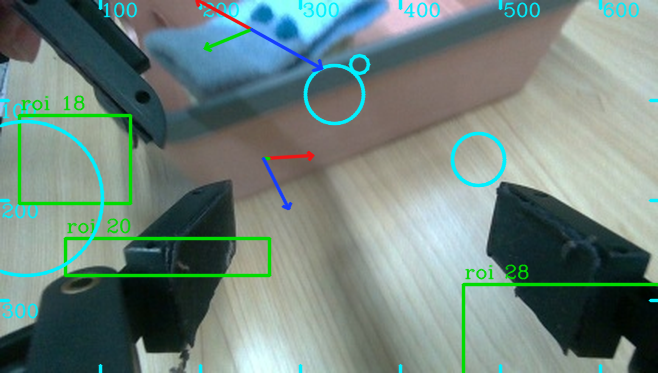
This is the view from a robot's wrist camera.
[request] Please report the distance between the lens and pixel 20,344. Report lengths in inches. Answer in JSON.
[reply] {"result_in": 2.1}
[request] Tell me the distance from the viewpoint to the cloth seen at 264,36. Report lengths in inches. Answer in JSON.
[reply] {"result_in": 7.2}
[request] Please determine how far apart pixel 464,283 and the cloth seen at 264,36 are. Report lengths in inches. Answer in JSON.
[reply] {"result_in": 6.7}
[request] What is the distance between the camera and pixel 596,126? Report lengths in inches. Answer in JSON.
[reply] {"result_in": 8.6}
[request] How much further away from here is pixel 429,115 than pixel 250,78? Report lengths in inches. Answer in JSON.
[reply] {"result_in": 1.7}
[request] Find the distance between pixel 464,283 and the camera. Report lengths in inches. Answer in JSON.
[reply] {"result_in": 7.0}
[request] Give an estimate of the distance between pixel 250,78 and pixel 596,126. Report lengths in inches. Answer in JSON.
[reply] {"result_in": 8.7}
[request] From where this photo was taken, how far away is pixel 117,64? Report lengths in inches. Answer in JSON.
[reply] {"result_in": 3.1}
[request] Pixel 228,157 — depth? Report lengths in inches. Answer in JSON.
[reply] {"result_in": 6.8}
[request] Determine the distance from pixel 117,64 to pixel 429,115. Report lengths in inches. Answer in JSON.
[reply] {"result_in": 7.1}
